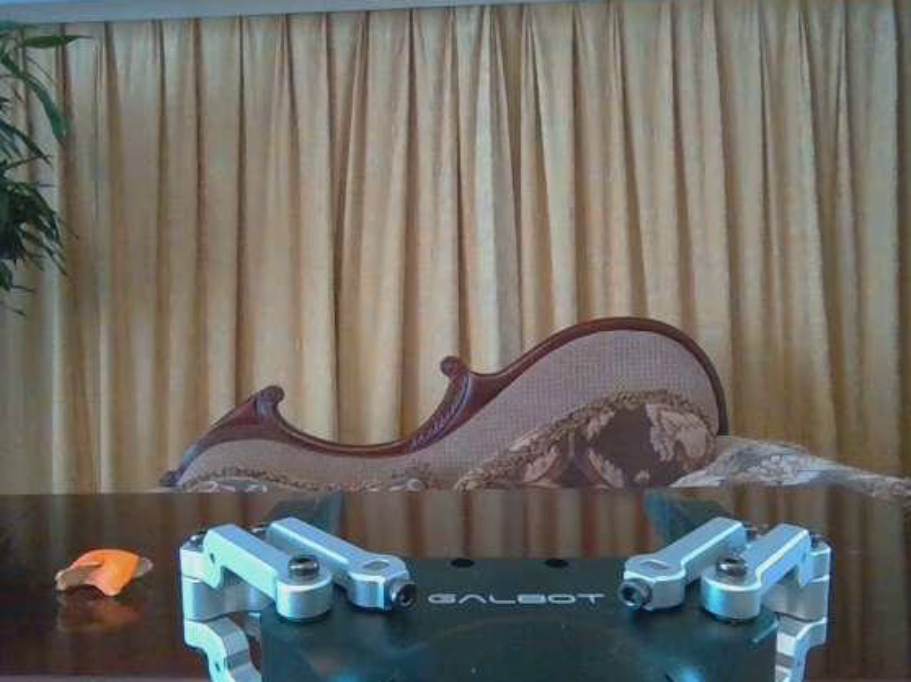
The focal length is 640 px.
The tiny orange scrap seen at (103, 571) — how wide is it in reality? Answer: roughly 0.032 m
Depth to the tiny orange scrap seen at (103, 571), please. Answer: roughly 0.437 m
